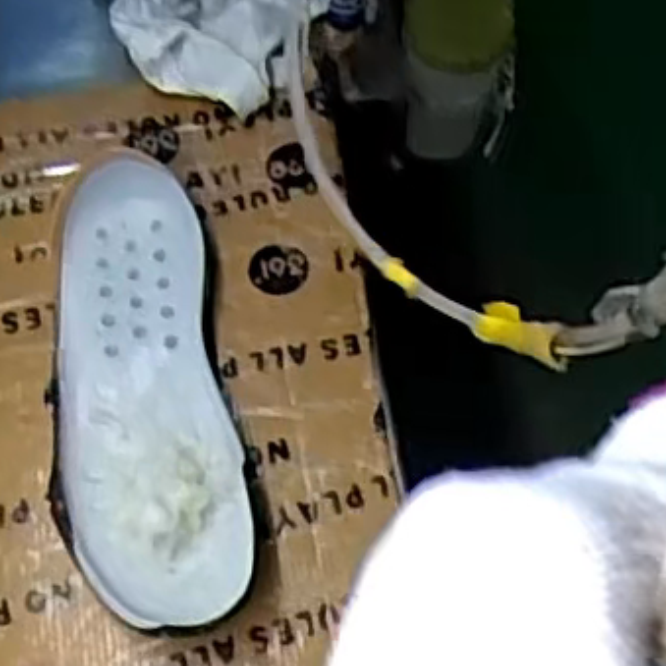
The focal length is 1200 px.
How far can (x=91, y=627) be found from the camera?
592mm

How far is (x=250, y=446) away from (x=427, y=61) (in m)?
0.30

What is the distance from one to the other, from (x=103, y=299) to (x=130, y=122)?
123mm

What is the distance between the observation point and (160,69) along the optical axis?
0.70 meters

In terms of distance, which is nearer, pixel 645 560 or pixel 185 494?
pixel 645 560

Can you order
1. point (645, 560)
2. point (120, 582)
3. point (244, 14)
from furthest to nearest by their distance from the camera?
1. point (244, 14)
2. point (120, 582)
3. point (645, 560)

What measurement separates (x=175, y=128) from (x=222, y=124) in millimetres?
29

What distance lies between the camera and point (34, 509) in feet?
2.01

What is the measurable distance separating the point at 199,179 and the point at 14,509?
0.704ft

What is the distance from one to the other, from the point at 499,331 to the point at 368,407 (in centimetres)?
16.3

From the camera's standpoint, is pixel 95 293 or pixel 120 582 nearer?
pixel 120 582

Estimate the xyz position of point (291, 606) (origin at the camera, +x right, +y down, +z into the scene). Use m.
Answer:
(-0.021, 0.136, 0.600)

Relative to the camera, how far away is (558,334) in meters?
0.46

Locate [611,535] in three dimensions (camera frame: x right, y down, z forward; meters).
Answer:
(0.045, 0.032, 0.192)

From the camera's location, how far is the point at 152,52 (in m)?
0.69

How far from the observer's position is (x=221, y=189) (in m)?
0.69

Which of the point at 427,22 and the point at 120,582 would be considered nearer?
the point at 120,582

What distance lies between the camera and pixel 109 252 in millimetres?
656

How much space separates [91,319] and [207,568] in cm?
15.0

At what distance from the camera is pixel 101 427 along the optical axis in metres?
0.62

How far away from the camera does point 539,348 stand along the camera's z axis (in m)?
0.47

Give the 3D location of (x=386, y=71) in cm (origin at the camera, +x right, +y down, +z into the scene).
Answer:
(3.5, -17.2, 79.7)

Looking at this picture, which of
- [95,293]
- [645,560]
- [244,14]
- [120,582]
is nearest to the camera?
[645,560]
